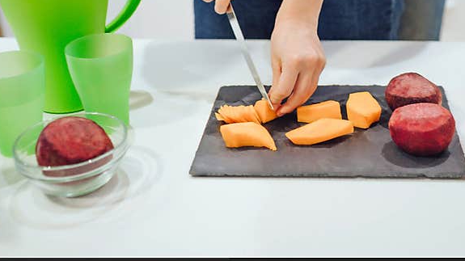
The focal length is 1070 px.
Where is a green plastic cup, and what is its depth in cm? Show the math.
Position in the image: (10, 93)
Endpoints: (10, 51), (10, 157)
Span in the image = 157 − 51 = 106 px
Real span ≈ 12.2 cm
Distance = focal length × real span / span in the image = 1070 × 12.2 / 106 = 123.2 cm
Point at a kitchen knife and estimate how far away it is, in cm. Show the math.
Position in the image: (247, 53)
Endpoints: (230, 3), (272, 111)
Span in the image = √((272 − 230)² + (111 − 3)²) = 116 px
Real span ≈ 14.5 cm
Distance = focal length × real span / span in the image = 1070 × 14.5 / 116 = 133.8 cm
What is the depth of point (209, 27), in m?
1.65
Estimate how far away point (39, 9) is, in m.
1.29
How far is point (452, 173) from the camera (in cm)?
119.5
